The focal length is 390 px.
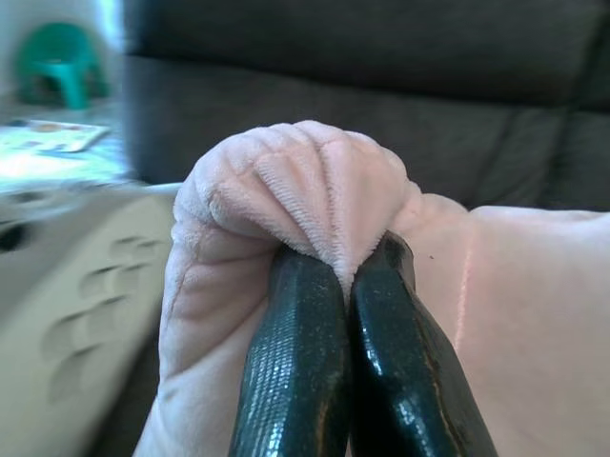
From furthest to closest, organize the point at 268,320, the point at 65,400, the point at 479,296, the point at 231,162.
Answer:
the point at 65,400, the point at 479,296, the point at 231,162, the point at 268,320

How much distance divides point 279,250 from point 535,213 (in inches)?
3.93

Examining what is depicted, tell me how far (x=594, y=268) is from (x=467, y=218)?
0.04m

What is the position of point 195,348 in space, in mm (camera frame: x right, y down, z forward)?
(-32, 35, 108)

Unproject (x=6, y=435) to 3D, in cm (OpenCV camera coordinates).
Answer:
(-16.1, 11.3, 20.4)

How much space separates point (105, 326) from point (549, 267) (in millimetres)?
283

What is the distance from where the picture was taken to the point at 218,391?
10.4cm

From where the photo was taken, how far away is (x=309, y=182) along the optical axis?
0.271ft

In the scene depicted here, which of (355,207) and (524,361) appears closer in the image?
(355,207)

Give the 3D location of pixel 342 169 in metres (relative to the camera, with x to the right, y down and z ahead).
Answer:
(0.007, -0.012, 0.085)

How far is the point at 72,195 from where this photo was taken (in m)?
0.35

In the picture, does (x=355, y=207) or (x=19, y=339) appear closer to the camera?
(x=355, y=207)

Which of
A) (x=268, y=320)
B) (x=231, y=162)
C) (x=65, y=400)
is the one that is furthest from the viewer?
(x=65, y=400)

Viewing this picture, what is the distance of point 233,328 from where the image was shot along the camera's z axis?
0.11 m

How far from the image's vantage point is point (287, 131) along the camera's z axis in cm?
9.5

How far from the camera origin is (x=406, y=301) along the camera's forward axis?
6.4 centimetres

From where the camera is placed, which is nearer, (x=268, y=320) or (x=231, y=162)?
(x=268, y=320)

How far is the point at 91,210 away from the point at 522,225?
0.35 m

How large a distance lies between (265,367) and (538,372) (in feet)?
0.27

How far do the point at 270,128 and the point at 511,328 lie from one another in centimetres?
8.6

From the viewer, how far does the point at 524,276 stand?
11.4cm

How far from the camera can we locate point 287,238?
0.08 meters

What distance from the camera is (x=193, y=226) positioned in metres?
0.10
